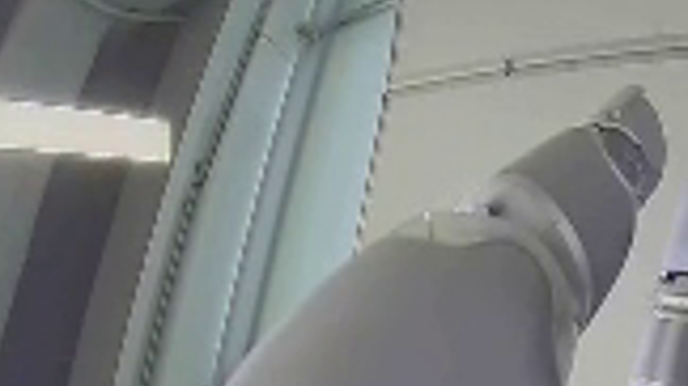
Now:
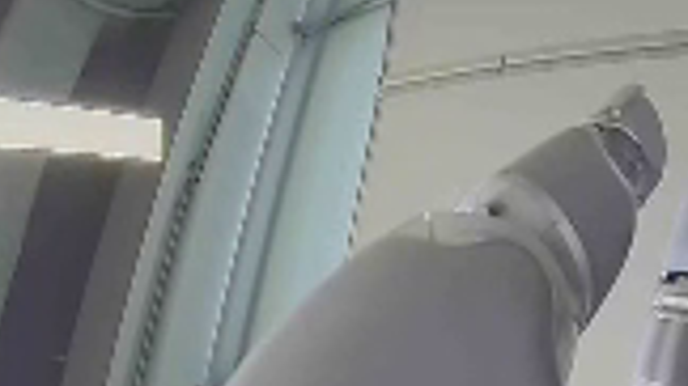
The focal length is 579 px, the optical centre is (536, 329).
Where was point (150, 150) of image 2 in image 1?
[157, 151]
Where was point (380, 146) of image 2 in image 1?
[386, 148]
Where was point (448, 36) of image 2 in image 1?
[454, 38]
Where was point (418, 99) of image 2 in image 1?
[421, 102]
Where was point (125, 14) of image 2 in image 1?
[131, 17]
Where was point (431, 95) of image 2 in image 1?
[437, 97]
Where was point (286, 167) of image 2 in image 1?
[292, 169]
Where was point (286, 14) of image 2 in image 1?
[292, 18]
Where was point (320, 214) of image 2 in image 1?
[326, 216]
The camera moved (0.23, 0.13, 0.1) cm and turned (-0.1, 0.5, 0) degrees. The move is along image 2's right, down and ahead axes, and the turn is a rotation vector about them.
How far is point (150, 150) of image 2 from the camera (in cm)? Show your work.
Same point in image 1: (157, 151)
Lens distortion: too large to triangulate
Depth by eye: about 134.9 cm
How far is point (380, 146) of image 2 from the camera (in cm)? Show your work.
Same point in image 1: (386, 148)
Lens distortion: too large to triangulate
Depth by eye: about 145.7 cm
